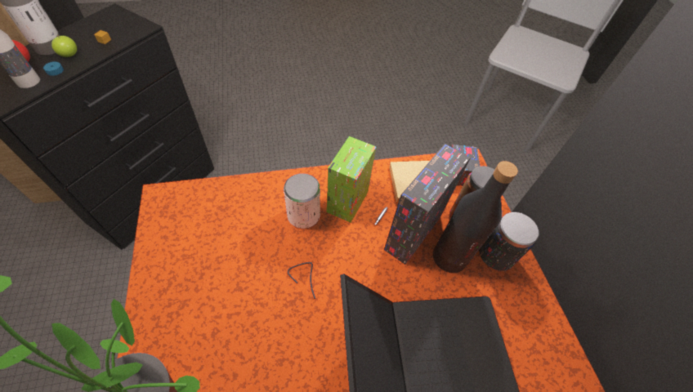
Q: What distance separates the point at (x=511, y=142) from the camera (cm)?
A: 220.2
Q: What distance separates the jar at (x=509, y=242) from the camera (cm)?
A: 70.5
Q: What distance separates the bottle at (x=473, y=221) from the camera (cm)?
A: 62.8
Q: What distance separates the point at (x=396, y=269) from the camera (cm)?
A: 77.7
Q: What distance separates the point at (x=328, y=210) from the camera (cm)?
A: 83.9
